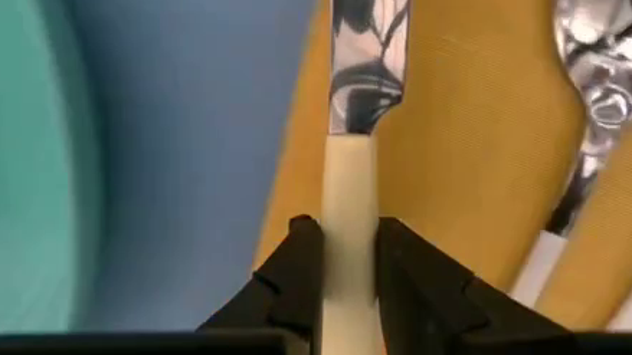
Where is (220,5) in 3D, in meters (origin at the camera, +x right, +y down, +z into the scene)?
(-0.026, -0.047, 0.124)

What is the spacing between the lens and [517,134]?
10.4 cm

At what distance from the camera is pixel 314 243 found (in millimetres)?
90

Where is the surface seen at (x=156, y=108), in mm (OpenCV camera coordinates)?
(-48, -21, 137)

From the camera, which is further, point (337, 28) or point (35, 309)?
point (35, 309)

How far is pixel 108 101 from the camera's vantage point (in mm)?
139

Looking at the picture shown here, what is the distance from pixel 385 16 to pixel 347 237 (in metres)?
0.045

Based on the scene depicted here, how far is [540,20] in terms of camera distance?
9.7cm

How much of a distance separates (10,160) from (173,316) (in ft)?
0.236

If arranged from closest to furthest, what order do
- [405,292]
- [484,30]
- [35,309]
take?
[405,292], [484,30], [35,309]

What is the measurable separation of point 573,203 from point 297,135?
66 millimetres

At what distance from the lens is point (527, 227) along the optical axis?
0.109 meters

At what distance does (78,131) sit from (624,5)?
0.138 metres

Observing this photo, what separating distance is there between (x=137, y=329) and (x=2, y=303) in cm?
4.6

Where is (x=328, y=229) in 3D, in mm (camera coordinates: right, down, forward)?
(3, 11, 98)

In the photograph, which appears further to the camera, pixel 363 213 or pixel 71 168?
pixel 71 168

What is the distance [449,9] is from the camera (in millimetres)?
100

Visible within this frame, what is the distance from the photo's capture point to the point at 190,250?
0.148m

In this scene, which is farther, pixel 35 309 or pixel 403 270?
pixel 35 309

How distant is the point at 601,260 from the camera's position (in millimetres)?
108

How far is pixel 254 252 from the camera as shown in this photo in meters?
0.140

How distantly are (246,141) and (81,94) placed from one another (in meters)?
0.052

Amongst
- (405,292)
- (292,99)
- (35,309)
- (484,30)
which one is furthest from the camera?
(35,309)
